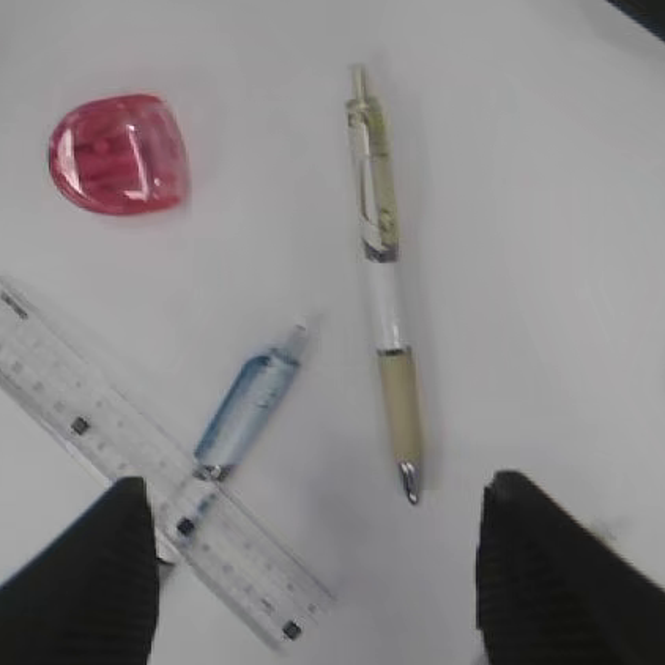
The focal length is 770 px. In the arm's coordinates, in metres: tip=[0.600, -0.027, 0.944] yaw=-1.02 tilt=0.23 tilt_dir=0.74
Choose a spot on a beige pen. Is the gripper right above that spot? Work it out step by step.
Beige pen: pixel (385, 287)
Going straight down, the gripper lands at: (325, 319)
Offset right in the picture ≈ 0.021 m
Offset up in the picture ≈ 0.013 m
Picture right, in the arm's axes = (cos(yaw), sin(yaw)) = (cos(-1.02), sin(-1.02)) = (0.523, -0.852)
Picture up, in the arm's axes = (-sin(yaw), cos(yaw)) = (0.852, 0.523)
Move = offset right · picture right + offset up · picture up = 0.021 · (0.523, -0.852) + 0.013 · (0.852, 0.523) = (0.022, -0.011) m
Goal = tip + move = (0.600, -0.027) + (0.022, -0.011) = (0.622, -0.038) m
Length of the move = √(0.022² + (-0.011)²) = 0.025 m
Lined up (within 0.02 m)? 0.025 ≥ 0.02, so no
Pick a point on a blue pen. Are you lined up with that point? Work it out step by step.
Blue pen: pixel (256, 410)
Going straight down, the gripper lands at: (325, 319)
Offset right in the picture ≈ -0.023 m
Offset up in the picture ≈ -0.030 m
Picture right, in the arm's axes = (cos(yaw), sin(yaw)) = (cos(-1.02), sin(-1.02)) = (0.523, -0.852)
Picture up, in the arm's axes = (-sin(yaw), cos(yaw)) = (0.852, 0.523)
Move = offset right · picture right + offset up · picture up = -0.023 · (0.523, -0.852) + (-0.030) · (0.852, 0.523) = (-0.038, 0.004) m
Goal = tip + move = (0.600, -0.027) + (-0.038, 0.004) = (0.562, -0.023) m
Length of the move = √((-0.038)² + 0.004²) = 0.038 m
Lined up (within 0.02 m)? 0.038 ≥ 0.02, so no
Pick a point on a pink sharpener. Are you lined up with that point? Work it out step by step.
Pink sharpener: pixel (122, 155)
Going straight down, the gripper lands at: (325, 319)
Offset right in the picture ≈ -0.066 m
Offset up in the picture ≈ 0.056 m
Picture right, in the arm's axes = (cos(yaw), sin(yaw)) = (cos(-1.02), sin(-1.02)) = (0.523, -0.852)
Picture up, in the arm's axes = (-sin(yaw), cos(yaw)) = (0.852, 0.523)
Move = offset right · picture right + offset up · picture up = -0.066 · (0.523, -0.852) + 0.056 · (0.852, 0.523) = (0.013, 0.086) m
Goal = tip + move = (0.600, -0.027) + (0.013, 0.086) = (0.613, 0.059) m
Length of the move = √(0.013² + 0.086²) = 0.087 m
Lined up (within 0.02 m)? 0.087 ≥ 0.02, so no
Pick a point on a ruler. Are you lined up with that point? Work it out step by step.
Ruler: pixel (136, 457)
Going straight down, the gripper lands at: (325, 319)
Offset right in the picture ≈ -0.067 m
Offset up in the picture ≈ -0.050 m
Picture right, in the arm's axes = (cos(yaw), sin(yaw)) = (cos(-1.02), sin(-1.02)) = (0.523, -0.852)
Picture up, in the arm's axes = (-sin(yaw), cos(yaw)) = (0.852, 0.523)
Move = offset right · picture right + offset up · picture up = -0.067 · (0.523, -0.852) + (-0.050) · (0.852, 0.523) = (-0.078, 0.031) m
Goal = tip + move = (0.600, -0.027) + (-0.078, 0.031) = (0.522, 0.004) m
Length of the move = √((-0.078)² + 0.031²) = 0.084 m
Lined up (within 0.02 m)? 0.084 ≥ 0.02, so no
